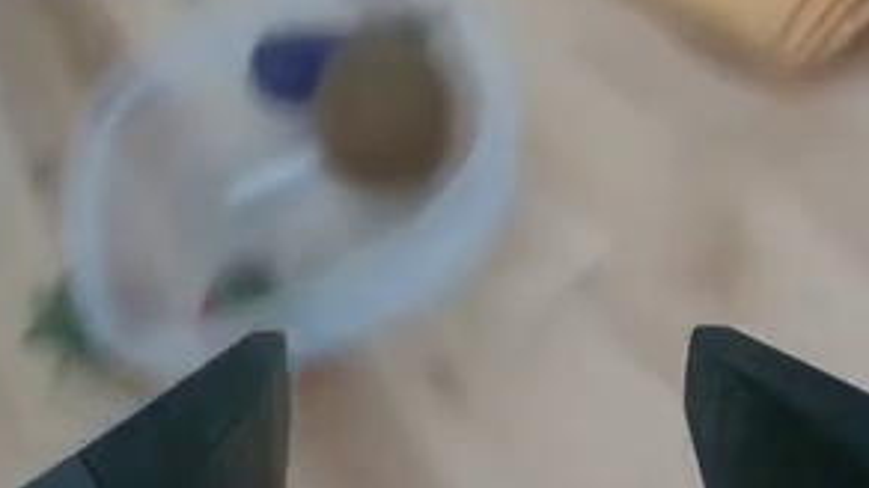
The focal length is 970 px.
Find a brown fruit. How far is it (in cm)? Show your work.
Pixel: (385, 108)
Edges: (383, 22), (383, 188)
Apparent size = 188 - 22 = 166 px
Real size: about 6.2 cm
Depth = focal length * real size / apparent size = 970 * 6.2 / 166 = 36.2 cm
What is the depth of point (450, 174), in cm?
36.2
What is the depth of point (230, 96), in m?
0.452
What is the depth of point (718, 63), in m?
0.357
